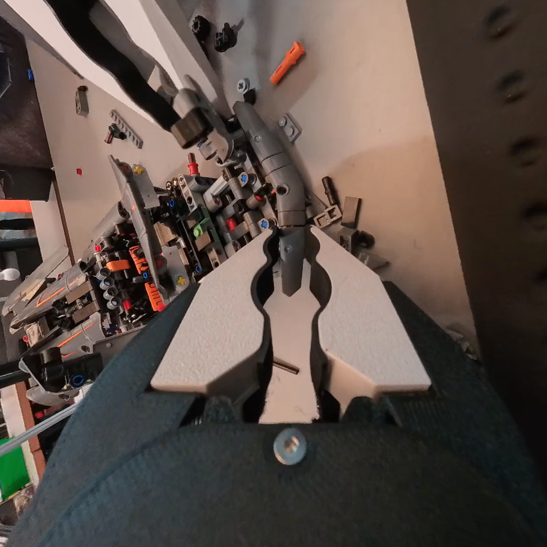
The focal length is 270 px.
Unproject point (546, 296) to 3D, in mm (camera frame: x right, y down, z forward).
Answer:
(92, 8, 85)

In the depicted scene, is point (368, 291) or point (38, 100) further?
point (38, 100)

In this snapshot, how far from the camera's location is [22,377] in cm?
114.7

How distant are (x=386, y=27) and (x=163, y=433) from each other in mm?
173

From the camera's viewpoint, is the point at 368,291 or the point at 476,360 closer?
the point at 368,291

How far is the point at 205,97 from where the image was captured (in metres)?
0.136

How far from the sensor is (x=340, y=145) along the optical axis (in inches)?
5.50

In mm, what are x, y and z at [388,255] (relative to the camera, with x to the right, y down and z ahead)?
(60, -10, 135)

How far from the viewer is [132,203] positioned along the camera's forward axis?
0.527 ft

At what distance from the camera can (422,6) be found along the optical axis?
9.6 cm

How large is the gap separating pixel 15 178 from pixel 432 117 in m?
0.538

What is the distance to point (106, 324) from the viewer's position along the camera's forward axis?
8.51 inches

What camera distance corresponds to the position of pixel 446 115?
0.321 ft

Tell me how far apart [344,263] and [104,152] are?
0.333 m

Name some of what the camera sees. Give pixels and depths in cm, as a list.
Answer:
- model (151,242): 16.5 cm
- orange pin (287,62): 14.4 cm
- pale table (354,39): 12.4 cm

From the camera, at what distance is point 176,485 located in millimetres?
48

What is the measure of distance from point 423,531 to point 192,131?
0.154m

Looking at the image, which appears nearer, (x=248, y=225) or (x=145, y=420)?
(x=145, y=420)
